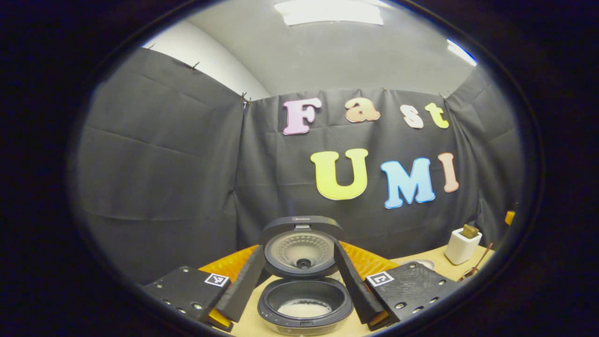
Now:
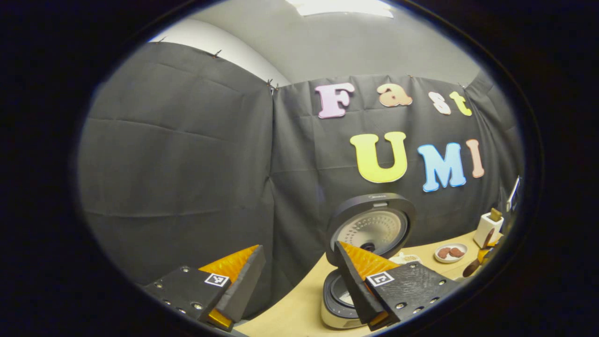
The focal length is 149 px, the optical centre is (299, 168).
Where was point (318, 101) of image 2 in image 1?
[285, 117]
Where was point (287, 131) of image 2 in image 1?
[252, 146]
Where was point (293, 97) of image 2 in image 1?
[262, 112]
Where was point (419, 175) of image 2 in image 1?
[380, 192]
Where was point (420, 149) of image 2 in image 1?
[383, 165]
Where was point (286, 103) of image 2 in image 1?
[254, 118]
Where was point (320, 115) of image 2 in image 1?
[284, 131]
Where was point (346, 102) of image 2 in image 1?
[311, 118]
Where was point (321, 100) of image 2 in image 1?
[287, 116]
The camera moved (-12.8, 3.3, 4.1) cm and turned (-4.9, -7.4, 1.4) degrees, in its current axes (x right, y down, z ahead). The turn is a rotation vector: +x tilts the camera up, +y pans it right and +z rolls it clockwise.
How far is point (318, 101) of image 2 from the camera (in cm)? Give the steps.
Match in image 1: (285, 117)
Lens distortion: too large to triangulate
Depth by eye ≈ 101.6 cm
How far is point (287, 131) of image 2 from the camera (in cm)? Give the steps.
Match in image 1: (252, 146)
Lens distortion: too large to triangulate
Depth by eye ≈ 104.7 cm
